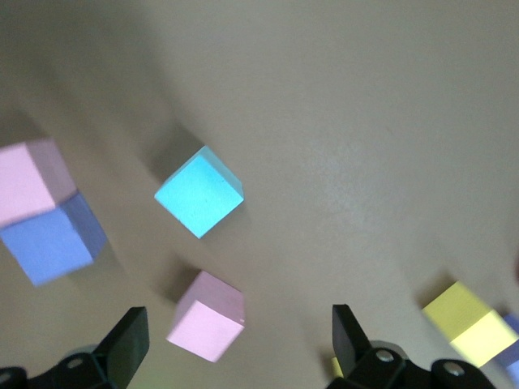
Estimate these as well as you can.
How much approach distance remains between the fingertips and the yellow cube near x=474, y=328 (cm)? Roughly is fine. Measured along the approach axis, the fingertips are short of the yellow cube near x=474, y=328 by 18 centimetres.
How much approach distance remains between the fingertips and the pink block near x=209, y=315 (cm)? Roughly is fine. Measured along the approach axis, the fingertips are short of the pink block near x=209, y=315 by 15 centimetres.
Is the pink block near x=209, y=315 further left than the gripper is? yep
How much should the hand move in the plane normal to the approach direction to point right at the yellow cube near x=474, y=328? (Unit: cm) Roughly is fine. To center the yellow cube near x=474, y=328 on the tool axis, the gripper moves 26 centimetres right and 12 centimetres down.
